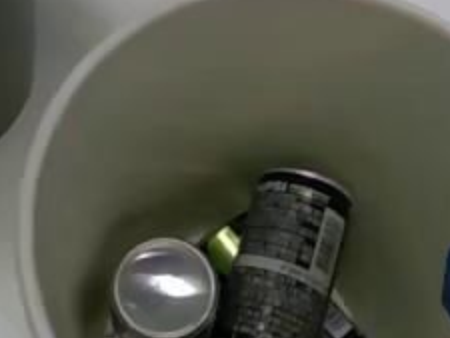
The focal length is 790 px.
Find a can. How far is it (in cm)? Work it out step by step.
Pixel: (163, 305)
Edges: (111, 307), (217, 307)
Span in the image = 217 - 111 = 106 px
Actual span: about 5.0 cm
Distance from the camera = focal length * actual span / span in the image = 790 * 5.0 / 106 = 37.3 cm
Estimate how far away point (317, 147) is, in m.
0.410
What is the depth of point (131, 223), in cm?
43.5
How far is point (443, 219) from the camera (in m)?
0.370
